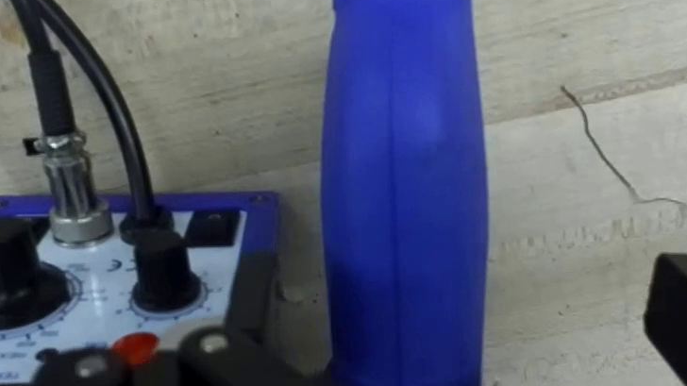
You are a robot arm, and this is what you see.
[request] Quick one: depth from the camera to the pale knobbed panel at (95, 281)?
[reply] Around 7.4 inches.
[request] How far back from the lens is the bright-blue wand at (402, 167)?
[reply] That's 5.4 inches.
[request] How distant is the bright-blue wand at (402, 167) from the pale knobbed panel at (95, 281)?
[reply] It comes to 3.9 inches.
